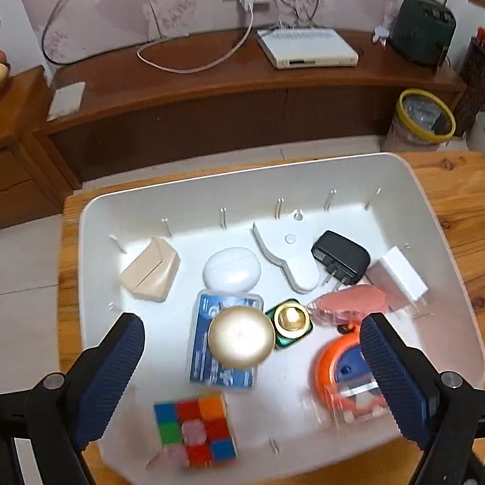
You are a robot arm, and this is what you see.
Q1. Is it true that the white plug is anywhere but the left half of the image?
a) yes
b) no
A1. a

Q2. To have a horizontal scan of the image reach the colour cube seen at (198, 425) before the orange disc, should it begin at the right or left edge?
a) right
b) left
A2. b

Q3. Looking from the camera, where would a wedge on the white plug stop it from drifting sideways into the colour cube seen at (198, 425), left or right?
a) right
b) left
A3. b

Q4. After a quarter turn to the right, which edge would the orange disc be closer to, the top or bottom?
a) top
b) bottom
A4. b

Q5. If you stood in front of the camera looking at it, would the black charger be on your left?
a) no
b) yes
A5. b

